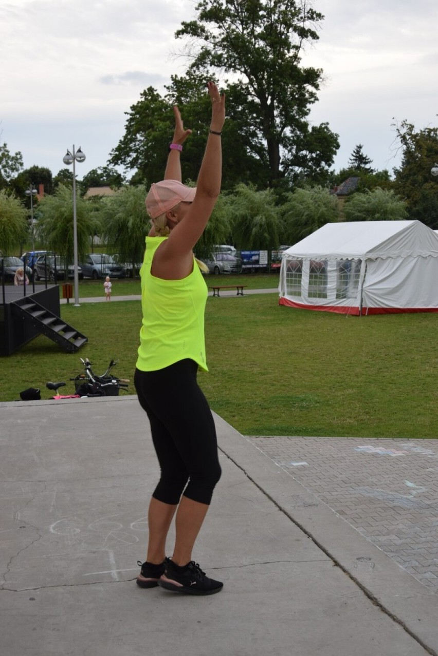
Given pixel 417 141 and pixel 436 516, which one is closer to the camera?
pixel 436 516

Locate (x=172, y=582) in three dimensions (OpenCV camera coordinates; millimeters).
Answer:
(-204, 1119, 3350)

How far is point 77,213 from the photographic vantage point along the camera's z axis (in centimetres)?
3938

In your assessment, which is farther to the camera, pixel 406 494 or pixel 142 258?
pixel 142 258

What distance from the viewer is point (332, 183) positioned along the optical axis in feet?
238

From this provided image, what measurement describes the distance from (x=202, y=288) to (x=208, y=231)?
37175 millimetres

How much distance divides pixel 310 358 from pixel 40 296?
698 centimetres

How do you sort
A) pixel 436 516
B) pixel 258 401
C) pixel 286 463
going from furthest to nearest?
pixel 258 401 > pixel 286 463 > pixel 436 516

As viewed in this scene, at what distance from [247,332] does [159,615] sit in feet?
55.0

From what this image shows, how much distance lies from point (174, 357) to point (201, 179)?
0.76 metres

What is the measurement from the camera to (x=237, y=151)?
5884 cm

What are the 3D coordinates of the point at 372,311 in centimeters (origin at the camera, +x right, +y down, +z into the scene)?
(490, -52, 2430)

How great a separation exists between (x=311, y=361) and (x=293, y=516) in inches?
422

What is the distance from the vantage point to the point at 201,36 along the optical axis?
58438 mm

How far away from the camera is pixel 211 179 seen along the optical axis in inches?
117

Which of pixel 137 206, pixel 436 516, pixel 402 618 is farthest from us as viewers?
pixel 137 206

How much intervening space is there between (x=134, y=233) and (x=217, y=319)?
54.6 feet

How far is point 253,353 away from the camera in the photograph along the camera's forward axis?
16.1 meters

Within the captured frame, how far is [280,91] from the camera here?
57594 millimetres

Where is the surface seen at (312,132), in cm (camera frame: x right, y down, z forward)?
(737, -1548, 6022)

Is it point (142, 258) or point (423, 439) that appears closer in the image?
point (423, 439)

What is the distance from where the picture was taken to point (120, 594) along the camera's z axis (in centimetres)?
330

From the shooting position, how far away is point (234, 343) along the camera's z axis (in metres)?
17.8
